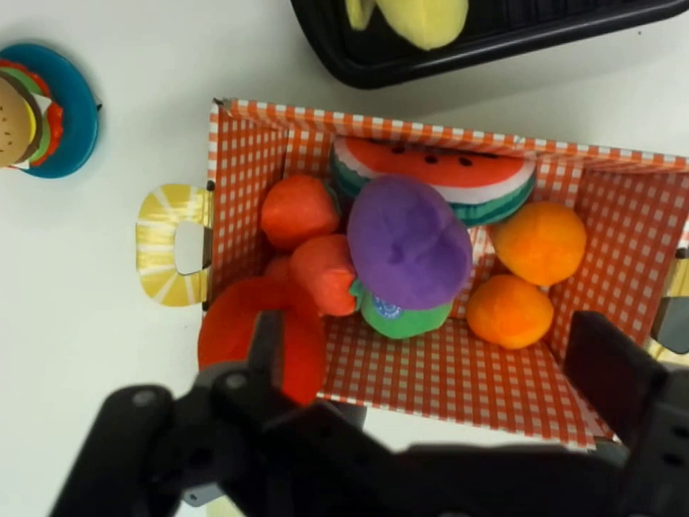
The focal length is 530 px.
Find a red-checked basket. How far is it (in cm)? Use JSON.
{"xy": [470, 374], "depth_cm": 36.2}
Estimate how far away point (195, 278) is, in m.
0.318
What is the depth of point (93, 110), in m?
0.390
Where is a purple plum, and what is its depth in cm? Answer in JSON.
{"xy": [409, 240], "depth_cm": 28.0}
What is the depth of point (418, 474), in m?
0.078
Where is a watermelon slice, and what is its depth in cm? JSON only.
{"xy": [491, 188], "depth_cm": 32.7}
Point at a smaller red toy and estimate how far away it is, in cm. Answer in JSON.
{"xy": [299, 212], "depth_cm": 33.9}
